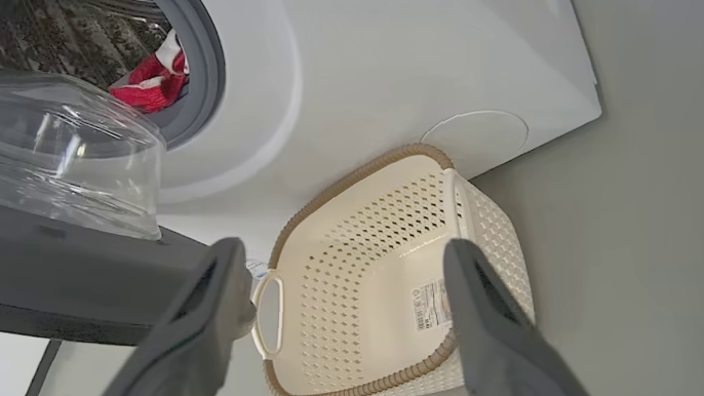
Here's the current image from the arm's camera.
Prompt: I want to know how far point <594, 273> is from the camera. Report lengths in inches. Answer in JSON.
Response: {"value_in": 17.6}

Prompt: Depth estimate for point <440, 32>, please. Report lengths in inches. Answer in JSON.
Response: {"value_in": 14.6}

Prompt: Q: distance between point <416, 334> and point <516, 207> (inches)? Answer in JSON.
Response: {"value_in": 6.8}

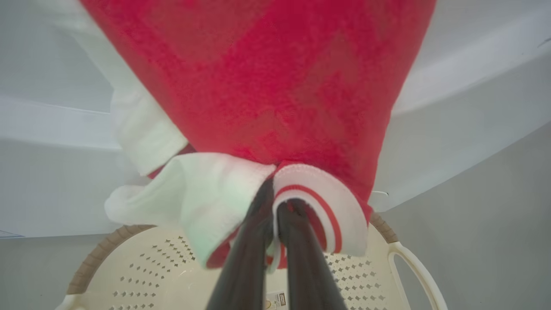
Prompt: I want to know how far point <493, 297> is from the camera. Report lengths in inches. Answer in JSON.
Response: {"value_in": 13.0}

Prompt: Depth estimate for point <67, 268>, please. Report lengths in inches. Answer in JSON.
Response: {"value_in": 10.1}

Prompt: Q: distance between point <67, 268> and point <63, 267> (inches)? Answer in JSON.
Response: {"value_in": 0.2}

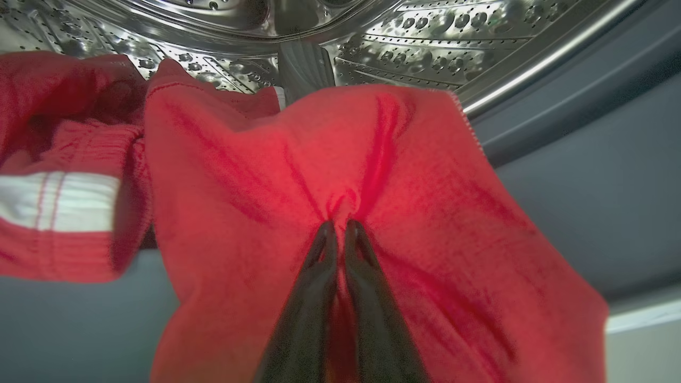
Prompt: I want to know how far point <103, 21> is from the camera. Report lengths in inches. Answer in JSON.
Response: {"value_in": 9.7}

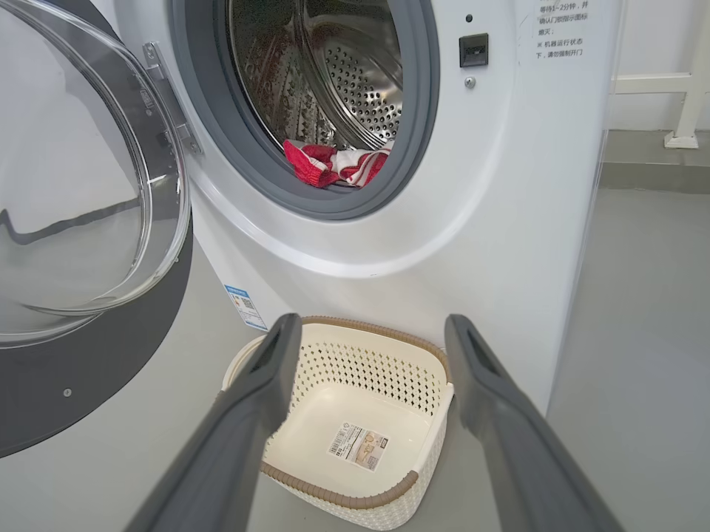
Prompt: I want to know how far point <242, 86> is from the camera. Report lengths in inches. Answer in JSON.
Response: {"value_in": 19.0}

